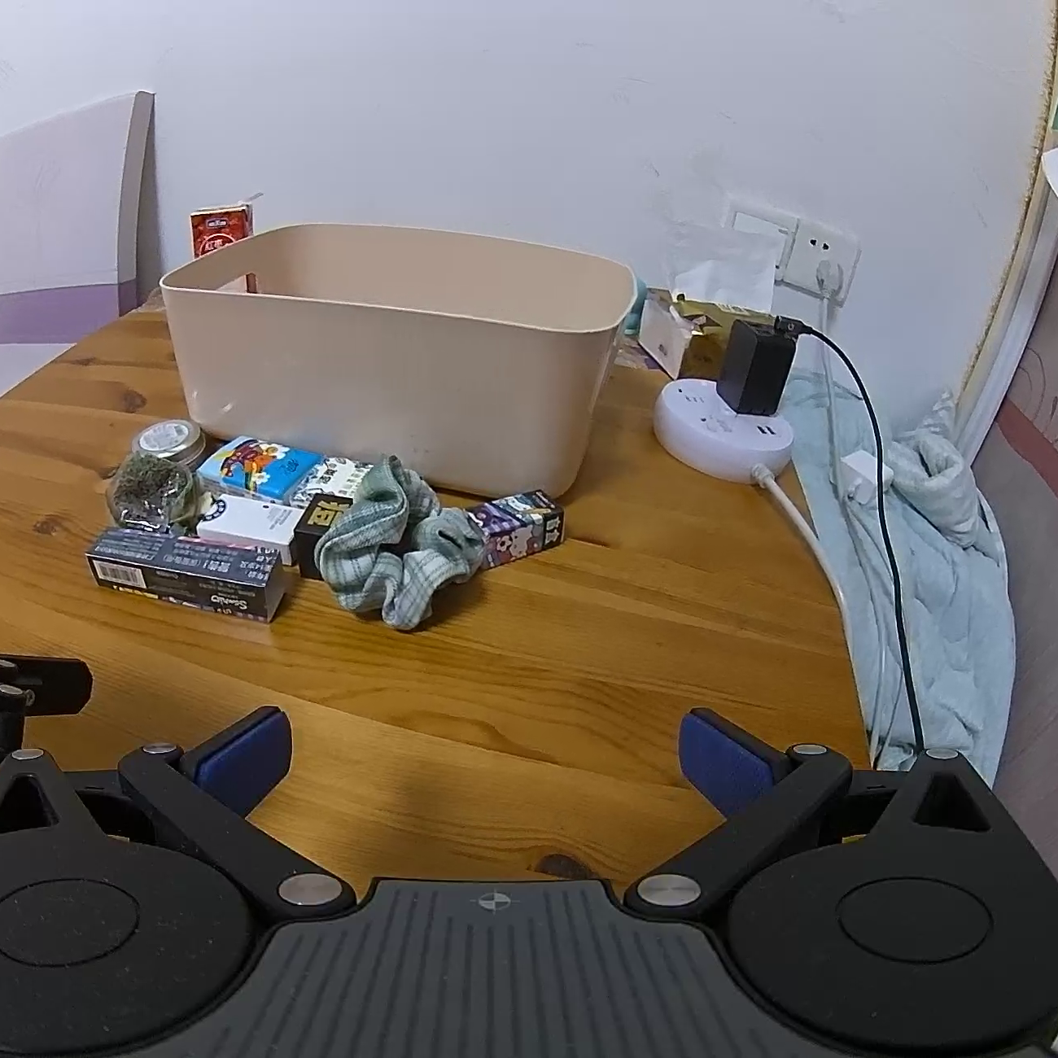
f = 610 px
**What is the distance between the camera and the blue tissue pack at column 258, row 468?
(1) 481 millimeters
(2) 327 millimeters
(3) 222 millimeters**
(2)

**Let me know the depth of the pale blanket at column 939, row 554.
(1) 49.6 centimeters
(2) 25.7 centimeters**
(1)

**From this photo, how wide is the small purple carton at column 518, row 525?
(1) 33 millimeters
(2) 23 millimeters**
(1)

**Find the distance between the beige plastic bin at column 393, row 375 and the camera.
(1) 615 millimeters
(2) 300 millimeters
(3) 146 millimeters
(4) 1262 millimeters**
(2)

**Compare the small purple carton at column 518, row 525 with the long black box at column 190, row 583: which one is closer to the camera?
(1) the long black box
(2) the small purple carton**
(1)

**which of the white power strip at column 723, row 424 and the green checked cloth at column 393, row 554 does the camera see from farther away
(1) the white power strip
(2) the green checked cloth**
(1)

